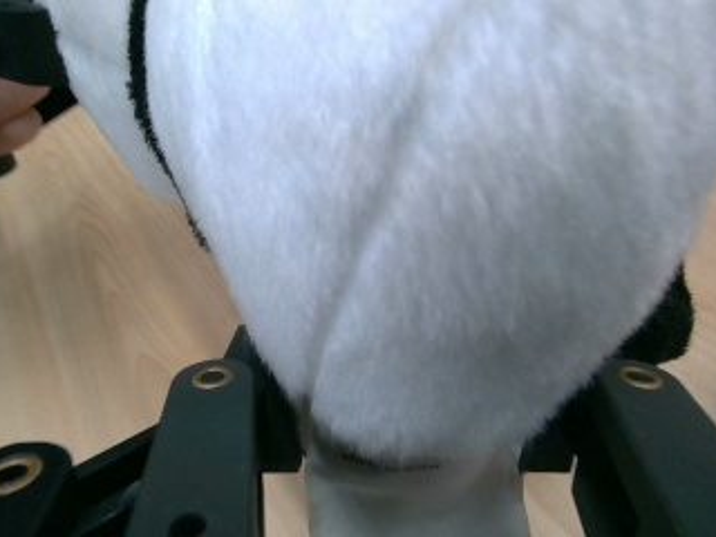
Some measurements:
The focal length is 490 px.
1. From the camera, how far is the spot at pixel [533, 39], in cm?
5.0 cm
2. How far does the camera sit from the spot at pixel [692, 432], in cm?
6.1 cm
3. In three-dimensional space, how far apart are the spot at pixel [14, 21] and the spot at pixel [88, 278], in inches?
8.4 in
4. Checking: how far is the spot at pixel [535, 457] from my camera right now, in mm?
80 mm
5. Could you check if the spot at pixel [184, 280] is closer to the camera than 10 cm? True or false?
False
